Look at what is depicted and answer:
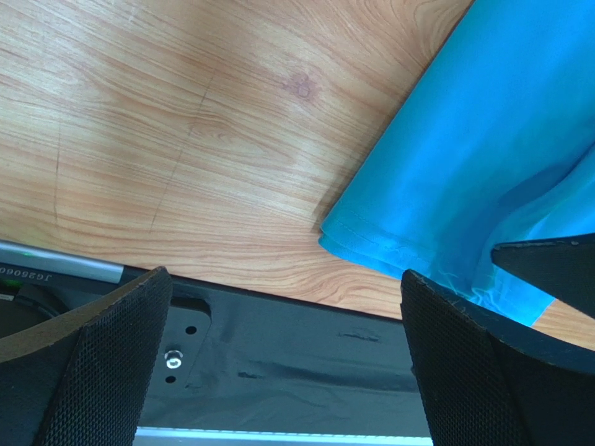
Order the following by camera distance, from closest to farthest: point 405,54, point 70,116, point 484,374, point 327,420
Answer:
point 484,374
point 70,116
point 405,54
point 327,420

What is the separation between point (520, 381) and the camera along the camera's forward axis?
0.073m

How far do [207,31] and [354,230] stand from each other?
0.121 meters

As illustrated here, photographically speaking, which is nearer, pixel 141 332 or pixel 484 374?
pixel 484 374

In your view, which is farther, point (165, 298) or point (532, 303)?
point (532, 303)

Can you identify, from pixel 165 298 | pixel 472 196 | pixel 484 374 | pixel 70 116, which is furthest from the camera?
pixel 472 196

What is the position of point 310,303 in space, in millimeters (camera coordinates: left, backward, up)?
(-8, -256, -51)

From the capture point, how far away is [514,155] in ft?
0.776

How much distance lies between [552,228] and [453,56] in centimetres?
13.7

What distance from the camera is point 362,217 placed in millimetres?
219

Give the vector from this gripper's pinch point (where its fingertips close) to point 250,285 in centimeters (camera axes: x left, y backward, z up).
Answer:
(2.3, -8.6, -1.6)

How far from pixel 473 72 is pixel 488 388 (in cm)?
17.0

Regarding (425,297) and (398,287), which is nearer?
(425,297)

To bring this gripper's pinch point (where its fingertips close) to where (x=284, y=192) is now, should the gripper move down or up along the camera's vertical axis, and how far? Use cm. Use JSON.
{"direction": "up", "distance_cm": 3.6}

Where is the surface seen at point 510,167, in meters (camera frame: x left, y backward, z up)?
(-0.125, -0.239, 0.033)

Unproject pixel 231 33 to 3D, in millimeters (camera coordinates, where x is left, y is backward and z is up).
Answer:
(28, -168, 79)

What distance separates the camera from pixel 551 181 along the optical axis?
0.807 feet

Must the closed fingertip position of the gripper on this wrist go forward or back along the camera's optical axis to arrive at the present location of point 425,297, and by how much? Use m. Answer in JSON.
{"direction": "back", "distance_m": 0.026}

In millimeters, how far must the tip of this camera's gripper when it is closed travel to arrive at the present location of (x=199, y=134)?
81

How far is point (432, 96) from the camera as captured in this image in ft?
0.663

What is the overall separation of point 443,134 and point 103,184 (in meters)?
0.171

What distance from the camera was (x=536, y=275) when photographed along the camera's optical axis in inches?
8.80

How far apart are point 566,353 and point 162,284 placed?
0.381 ft

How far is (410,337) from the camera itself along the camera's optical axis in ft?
0.447

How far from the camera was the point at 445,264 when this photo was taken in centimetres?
25.9

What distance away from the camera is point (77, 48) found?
155mm

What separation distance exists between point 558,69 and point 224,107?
18.0cm
